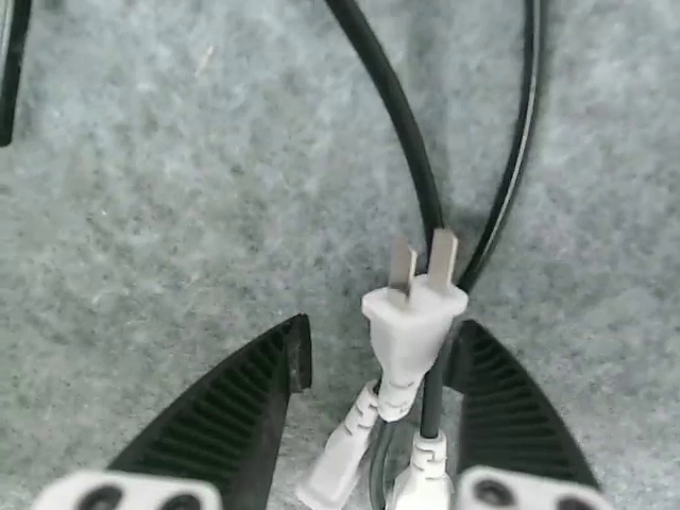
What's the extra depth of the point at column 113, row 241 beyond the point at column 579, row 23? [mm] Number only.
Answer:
29
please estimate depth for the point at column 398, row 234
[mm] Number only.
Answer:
123
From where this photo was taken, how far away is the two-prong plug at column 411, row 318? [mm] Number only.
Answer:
111
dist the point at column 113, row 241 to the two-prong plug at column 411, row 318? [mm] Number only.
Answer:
82
